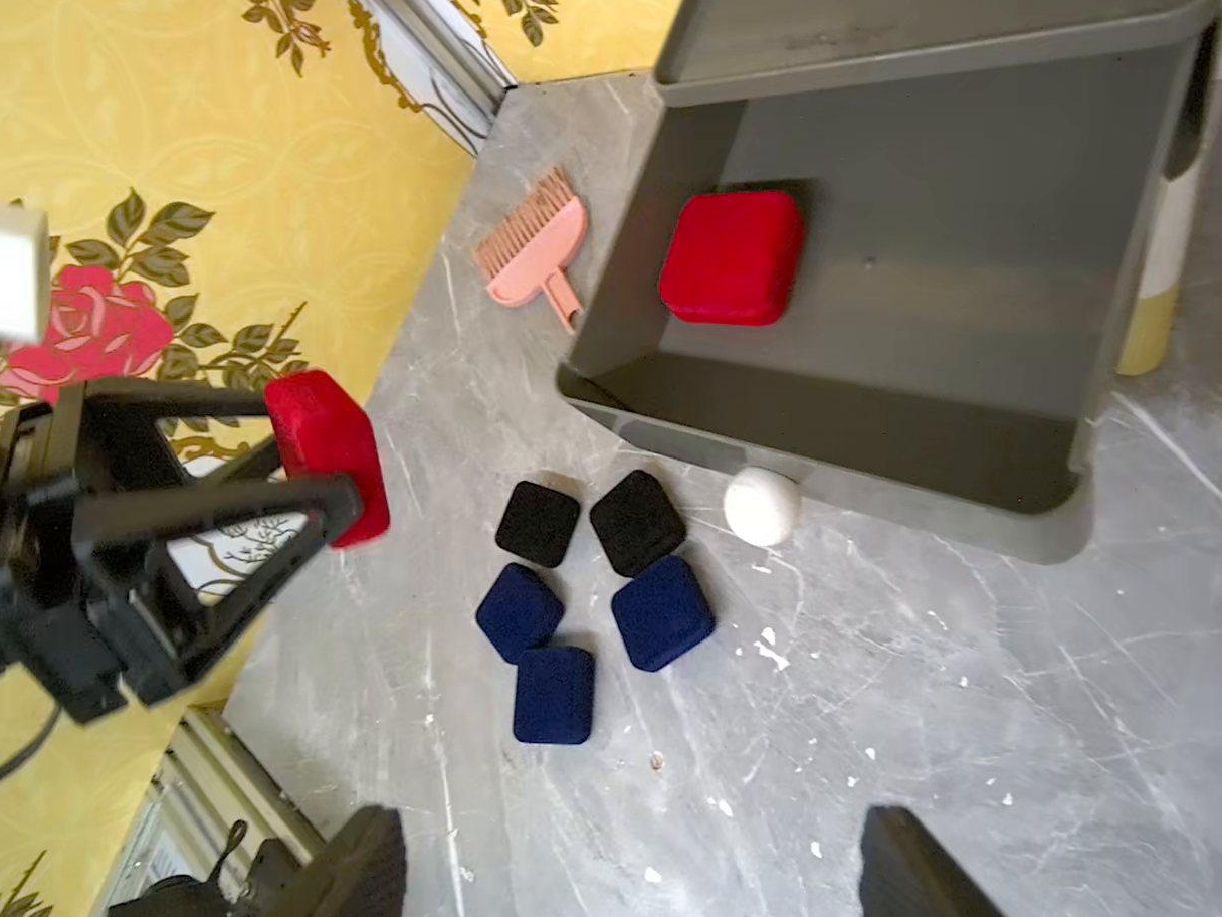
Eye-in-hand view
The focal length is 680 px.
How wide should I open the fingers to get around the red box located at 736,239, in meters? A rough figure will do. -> 0.06 meters
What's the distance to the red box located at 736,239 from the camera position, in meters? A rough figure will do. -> 0.31 meters
